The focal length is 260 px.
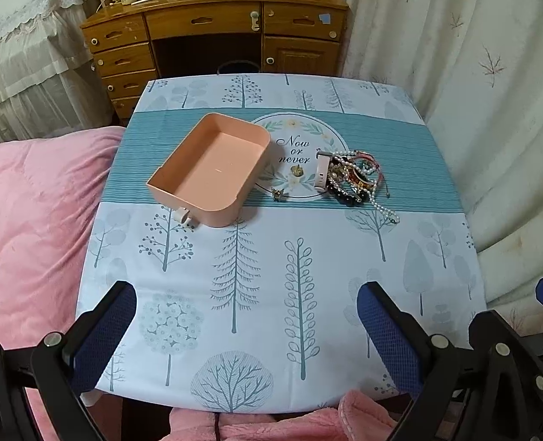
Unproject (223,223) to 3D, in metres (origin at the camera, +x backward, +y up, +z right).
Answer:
(-0.362, -0.004, -0.066)

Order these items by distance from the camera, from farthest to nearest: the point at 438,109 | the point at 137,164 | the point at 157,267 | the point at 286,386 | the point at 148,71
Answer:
the point at 148,71 → the point at 438,109 → the point at 137,164 → the point at 157,267 → the point at 286,386

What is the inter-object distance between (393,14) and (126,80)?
3.953 ft

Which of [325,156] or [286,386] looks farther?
[325,156]

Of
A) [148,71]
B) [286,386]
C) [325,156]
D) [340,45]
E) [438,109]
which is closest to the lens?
[286,386]

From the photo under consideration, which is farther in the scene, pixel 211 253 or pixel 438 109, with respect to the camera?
pixel 438 109

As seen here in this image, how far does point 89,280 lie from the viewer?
31.4cm

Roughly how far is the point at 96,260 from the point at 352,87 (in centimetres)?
63.1

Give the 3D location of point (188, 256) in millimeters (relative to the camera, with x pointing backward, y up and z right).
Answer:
(-347, -50, -113)

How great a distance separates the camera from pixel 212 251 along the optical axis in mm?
353

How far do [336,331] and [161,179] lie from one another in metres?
0.328

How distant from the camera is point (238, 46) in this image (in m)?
1.181

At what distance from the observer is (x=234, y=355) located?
0.292m

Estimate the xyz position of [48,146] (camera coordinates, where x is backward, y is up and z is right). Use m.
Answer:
(-0.586, 0.230, -0.703)

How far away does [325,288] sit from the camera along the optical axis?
0.338 metres

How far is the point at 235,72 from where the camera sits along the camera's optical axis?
1278mm

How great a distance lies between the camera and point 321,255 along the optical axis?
35.9 centimetres

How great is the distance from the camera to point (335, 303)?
32.9 cm

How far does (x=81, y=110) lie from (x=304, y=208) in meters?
1.321

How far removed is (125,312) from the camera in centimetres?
9.2

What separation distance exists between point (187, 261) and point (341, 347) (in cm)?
23.6

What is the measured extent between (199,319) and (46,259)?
446 millimetres

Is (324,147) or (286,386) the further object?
(324,147)
